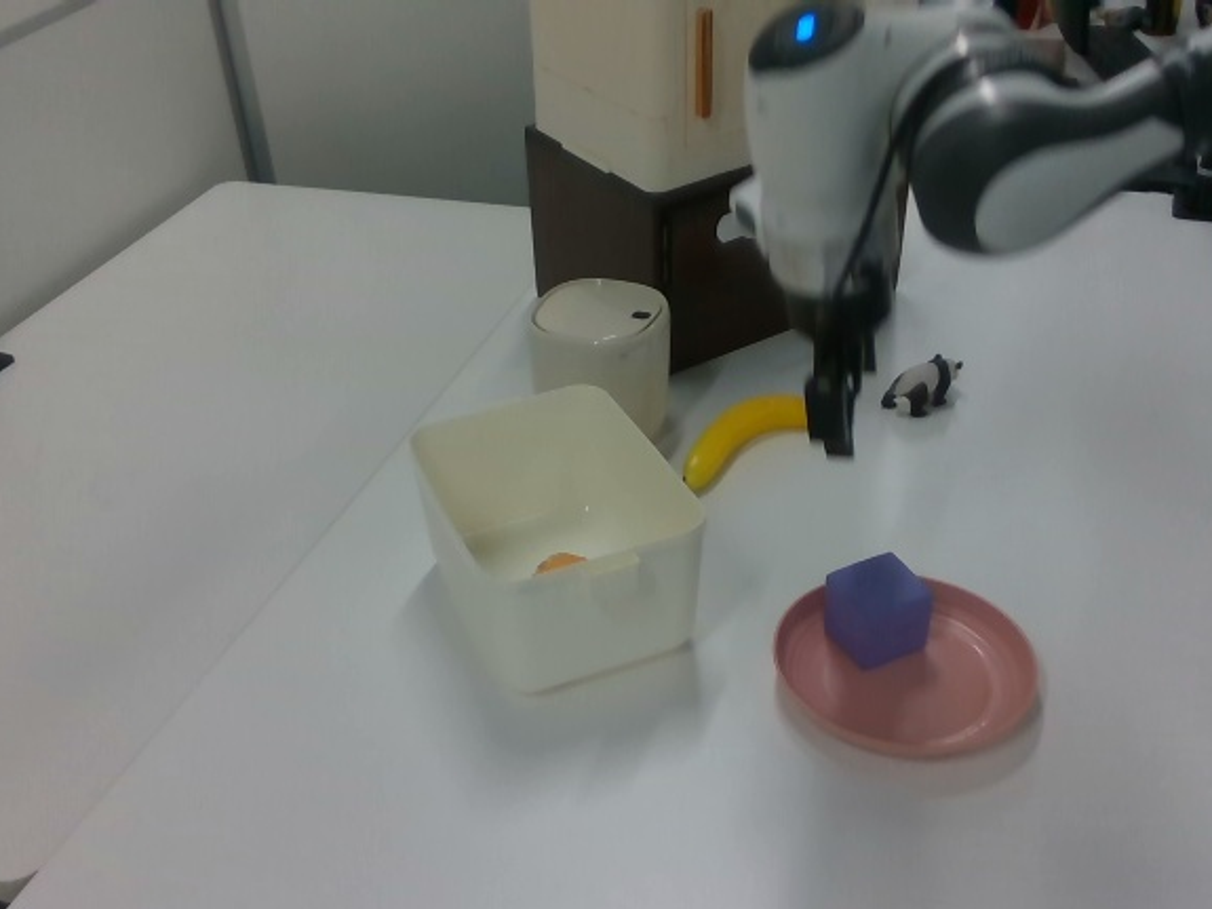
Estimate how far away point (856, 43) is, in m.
0.733
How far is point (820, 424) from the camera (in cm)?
94.1
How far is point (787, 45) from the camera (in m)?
0.743
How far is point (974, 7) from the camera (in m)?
0.766
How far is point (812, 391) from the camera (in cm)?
90.7
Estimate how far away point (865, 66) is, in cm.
74.3
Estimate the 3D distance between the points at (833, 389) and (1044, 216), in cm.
21.3
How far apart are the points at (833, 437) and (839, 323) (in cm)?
8.7
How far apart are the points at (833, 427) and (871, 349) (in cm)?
11.1
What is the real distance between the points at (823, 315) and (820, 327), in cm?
1.3
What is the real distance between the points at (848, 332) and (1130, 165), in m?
0.225
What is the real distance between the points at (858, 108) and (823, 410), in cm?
23.0
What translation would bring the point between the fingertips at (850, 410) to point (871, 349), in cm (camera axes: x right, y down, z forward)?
1.7, -4.8, 0.0
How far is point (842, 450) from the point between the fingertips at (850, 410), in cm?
5.9
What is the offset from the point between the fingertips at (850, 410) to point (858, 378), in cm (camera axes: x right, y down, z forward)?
-1.2, -1.7, -7.8
